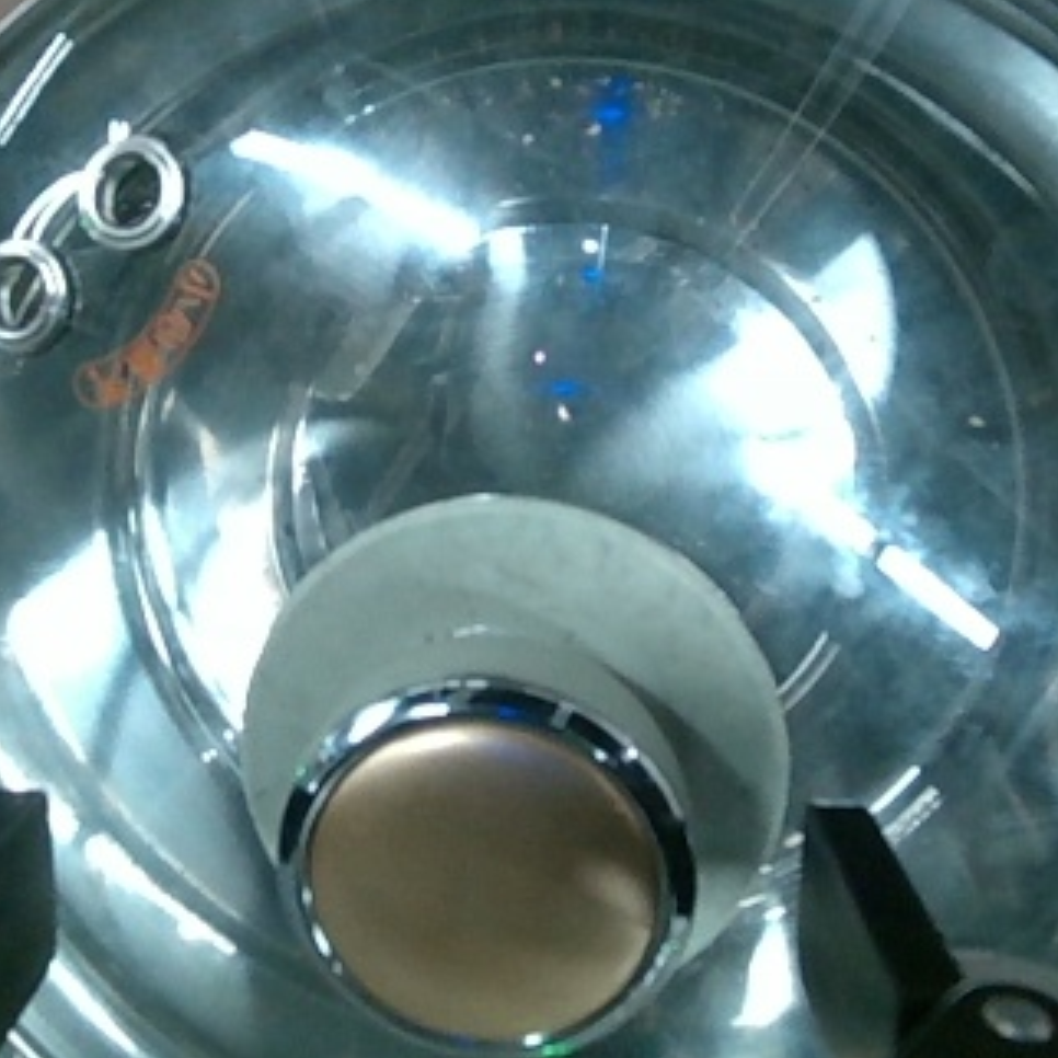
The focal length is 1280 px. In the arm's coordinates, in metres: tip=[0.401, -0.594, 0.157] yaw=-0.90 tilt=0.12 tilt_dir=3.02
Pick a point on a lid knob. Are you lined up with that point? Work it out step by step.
Lid knob: at (484, 862)
Where the gripper would land: (429, 870)
Gap right in the picture ≈ 0.012 m
Gap up in the picture ≈ 0.020 m
Picture right, in the arm's axes = (cos(yaw), sin(yaw)) = (cos(-0.90), sin(-0.90)) = (0.622, -0.783)
Picture up, in the arm's axes = (-sin(yaw), cos(yaw)) = (0.783, 0.622)
Move = gap right * picture right + gap up * picture up = 0.012 * (0.622, -0.783) + 0.020 * (0.783, 0.622) = (0.023, 0.003) m
New position = tip + move = (0.401, -0.594) + (0.023, 0.003) = (0.424, -0.591) m
Distance to move = sqrt(0.023^2 + 0.003^2) = 0.023 m
Lined up (within 0.02 m)? 0.023 >= 0.02, so no
